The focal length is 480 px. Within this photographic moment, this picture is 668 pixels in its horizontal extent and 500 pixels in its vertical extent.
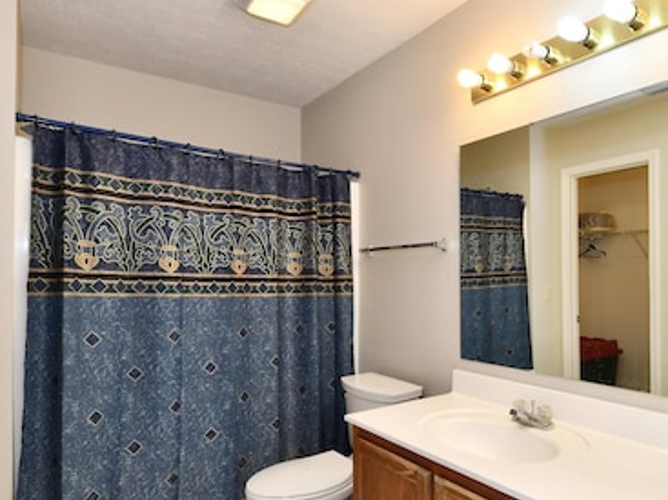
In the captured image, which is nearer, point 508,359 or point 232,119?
point 508,359

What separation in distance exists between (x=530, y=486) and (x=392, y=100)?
1.89 meters

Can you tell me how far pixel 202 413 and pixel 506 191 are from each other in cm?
163

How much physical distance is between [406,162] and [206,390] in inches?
54.4

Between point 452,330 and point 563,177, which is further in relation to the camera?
point 452,330

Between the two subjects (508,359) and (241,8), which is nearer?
(508,359)

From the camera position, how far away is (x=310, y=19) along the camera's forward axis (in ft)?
7.24

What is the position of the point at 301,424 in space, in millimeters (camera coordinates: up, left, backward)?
(-894, 151, -2448)

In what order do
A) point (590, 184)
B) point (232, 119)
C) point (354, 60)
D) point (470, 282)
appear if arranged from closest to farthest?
point (590, 184) < point (470, 282) < point (354, 60) < point (232, 119)

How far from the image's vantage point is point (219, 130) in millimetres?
3080

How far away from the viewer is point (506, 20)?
5.84 feet

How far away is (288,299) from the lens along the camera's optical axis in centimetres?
246

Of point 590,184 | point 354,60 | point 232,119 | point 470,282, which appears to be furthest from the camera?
point 232,119

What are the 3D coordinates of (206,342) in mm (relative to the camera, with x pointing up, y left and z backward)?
(-424, 547, -2258)

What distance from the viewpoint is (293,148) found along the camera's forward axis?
10.8 feet

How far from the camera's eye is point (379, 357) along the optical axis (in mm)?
2435

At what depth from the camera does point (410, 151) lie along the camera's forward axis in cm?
226

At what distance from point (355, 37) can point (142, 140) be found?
3.41ft

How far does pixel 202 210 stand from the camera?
229cm

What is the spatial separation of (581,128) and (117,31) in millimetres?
2075

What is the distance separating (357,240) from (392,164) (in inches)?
18.9

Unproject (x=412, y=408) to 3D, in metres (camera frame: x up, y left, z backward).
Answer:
(-0.57, -0.29, -1.67)

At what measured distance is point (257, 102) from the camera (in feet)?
10.4
